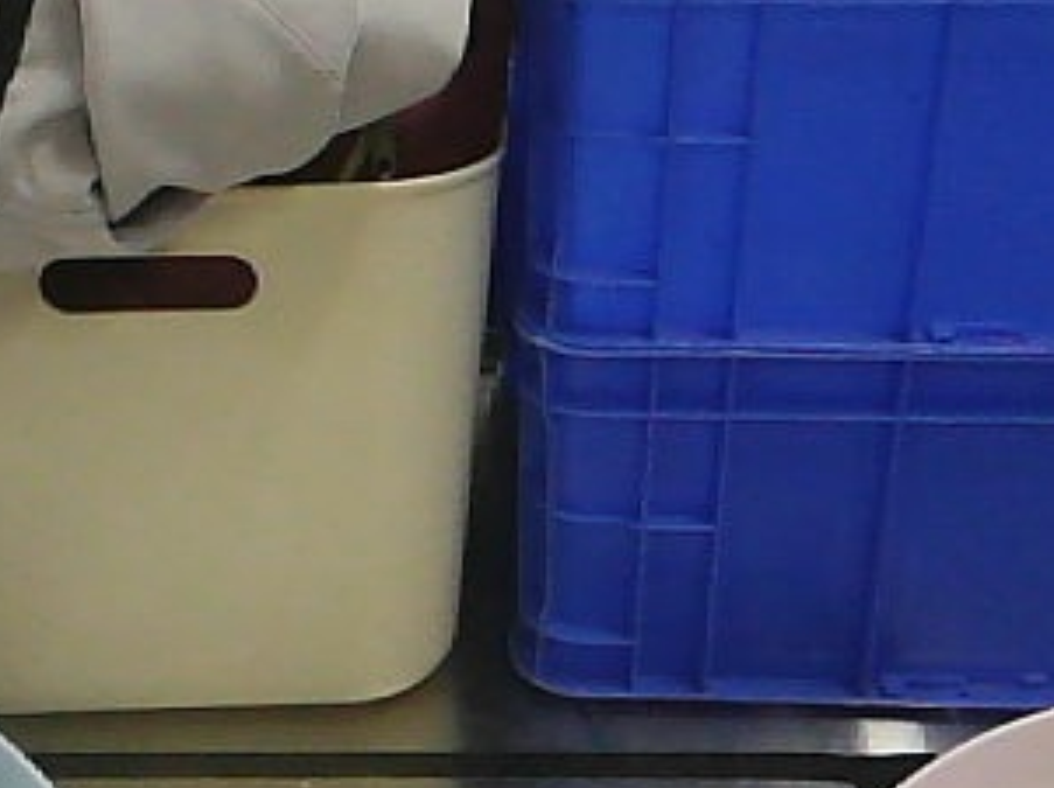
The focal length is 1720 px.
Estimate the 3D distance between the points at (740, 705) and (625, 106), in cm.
25.5
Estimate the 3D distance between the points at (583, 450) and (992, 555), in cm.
16.9
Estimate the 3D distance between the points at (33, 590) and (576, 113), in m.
0.275
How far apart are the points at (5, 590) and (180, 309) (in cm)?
13.6
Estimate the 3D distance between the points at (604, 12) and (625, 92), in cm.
2.9
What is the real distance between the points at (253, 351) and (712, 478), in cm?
18.4
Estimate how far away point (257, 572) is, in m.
0.667
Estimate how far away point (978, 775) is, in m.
0.386
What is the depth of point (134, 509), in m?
0.652
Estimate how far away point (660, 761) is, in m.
0.683
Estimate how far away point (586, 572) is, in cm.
69.0
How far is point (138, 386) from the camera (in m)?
0.629
